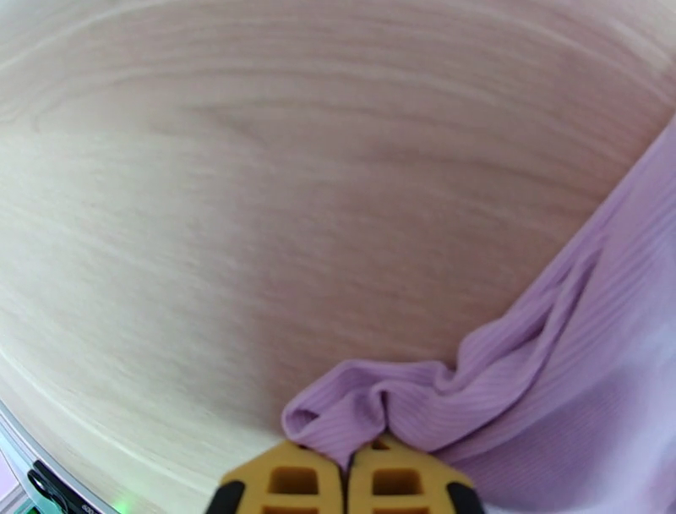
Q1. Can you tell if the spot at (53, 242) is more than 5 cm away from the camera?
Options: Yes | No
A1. Yes

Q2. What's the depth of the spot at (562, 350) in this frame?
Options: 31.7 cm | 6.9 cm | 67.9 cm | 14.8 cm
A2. 6.9 cm

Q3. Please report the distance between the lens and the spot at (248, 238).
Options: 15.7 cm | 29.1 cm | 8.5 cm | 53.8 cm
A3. 8.5 cm

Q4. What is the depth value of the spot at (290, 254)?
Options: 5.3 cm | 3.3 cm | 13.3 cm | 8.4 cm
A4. 8.4 cm

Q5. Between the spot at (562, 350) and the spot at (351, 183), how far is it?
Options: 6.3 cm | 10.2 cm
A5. 6.3 cm

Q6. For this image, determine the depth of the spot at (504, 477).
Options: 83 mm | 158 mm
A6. 83 mm

